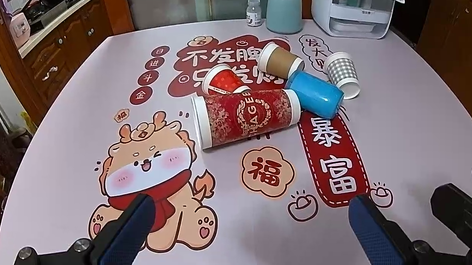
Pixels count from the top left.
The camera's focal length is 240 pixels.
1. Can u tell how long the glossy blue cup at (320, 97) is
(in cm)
About 10.7 centimeters, I think.
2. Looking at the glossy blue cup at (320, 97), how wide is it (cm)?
Maybe 6.6 centimeters.
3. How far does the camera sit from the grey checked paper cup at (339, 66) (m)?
I'd estimate 0.462 meters.
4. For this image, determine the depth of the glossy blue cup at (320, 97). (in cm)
41.0 centimeters or so.
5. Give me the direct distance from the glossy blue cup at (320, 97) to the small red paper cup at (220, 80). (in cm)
That's roughly 18.5 centimeters.
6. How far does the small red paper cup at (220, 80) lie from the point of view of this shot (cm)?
It's 42.6 centimeters away.
